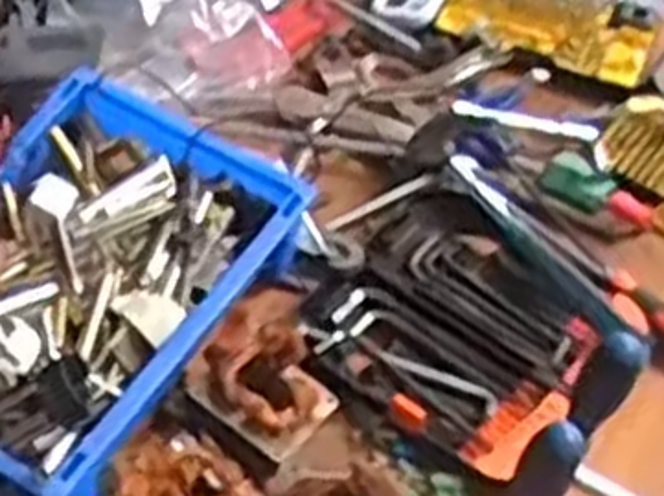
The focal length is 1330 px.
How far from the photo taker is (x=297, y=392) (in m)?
0.939

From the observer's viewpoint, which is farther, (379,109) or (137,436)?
(379,109)

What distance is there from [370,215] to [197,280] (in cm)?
19.8

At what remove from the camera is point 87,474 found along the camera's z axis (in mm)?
825

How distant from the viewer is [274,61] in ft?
3.842

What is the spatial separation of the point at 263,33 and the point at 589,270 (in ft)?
1.210

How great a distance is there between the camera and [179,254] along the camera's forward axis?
3.095ft

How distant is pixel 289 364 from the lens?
3.137 feet

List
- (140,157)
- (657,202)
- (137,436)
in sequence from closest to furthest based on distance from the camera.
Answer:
(137,436) → (140,157) → (657,202)

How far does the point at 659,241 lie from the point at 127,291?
44.7 centimetres

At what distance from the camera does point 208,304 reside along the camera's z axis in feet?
3.079

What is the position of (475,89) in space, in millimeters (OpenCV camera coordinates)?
(126, -140, 1188)

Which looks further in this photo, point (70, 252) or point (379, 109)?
point (379, 109)

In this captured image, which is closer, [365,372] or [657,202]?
[365,372]

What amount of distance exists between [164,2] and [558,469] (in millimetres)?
581

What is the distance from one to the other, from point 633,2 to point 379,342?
0.470 m

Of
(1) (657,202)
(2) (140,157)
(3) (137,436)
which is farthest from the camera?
(1) (657,202)

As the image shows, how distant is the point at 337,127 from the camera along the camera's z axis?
1145 millimetres

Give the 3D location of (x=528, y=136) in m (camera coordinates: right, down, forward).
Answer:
(0.173, -0.098, 1.194)

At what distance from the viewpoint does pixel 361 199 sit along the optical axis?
113.0 cm

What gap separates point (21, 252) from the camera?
3.012 ft

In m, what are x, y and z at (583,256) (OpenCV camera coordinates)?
(0.197, 0.006, 1.068)

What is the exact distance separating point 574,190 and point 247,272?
311 mm
